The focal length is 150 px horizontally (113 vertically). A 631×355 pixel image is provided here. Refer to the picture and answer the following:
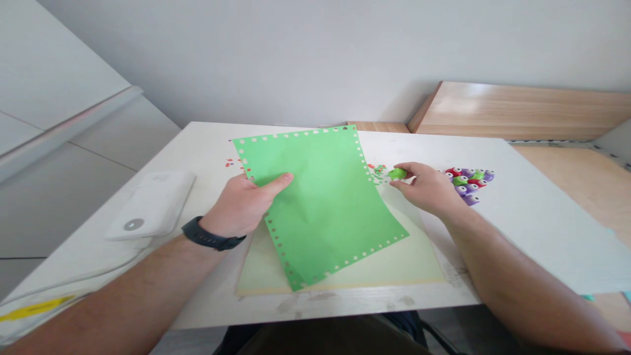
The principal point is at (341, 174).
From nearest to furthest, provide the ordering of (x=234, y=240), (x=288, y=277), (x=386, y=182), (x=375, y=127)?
(x=234, y=240) < (x=288, y=277) < (x=386, y=182) < (x=375, y=127)

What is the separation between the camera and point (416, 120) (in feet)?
3.042

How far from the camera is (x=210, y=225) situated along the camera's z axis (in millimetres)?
167

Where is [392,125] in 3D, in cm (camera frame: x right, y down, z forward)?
(34.0, -43.8, 102.6)

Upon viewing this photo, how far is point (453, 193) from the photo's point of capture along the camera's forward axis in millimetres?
232

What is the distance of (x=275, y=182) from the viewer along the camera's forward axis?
0.225 m

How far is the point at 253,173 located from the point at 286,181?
0.048 m

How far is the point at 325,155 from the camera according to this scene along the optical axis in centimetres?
27.4

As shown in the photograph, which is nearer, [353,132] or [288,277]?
[288,277]

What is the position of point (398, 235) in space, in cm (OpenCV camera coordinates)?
(10.1, 14.3, 27.4)

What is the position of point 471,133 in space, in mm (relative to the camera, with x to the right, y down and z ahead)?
(832, -352, 981)

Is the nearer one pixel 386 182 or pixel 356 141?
pixel 356 141

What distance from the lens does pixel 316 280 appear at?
21.8cm

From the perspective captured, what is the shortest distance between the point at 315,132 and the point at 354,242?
254 millimetres

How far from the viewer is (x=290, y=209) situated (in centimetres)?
25.1

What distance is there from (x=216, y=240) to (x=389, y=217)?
262 millimetres

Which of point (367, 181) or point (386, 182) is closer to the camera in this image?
point (367, 181)

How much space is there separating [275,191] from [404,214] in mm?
246

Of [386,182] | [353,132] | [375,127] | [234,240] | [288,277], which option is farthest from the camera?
[375,127]

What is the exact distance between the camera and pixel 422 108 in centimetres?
88.2

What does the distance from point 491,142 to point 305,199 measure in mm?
614

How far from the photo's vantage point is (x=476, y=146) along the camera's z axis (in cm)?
48.2

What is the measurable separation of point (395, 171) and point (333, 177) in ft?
0.430
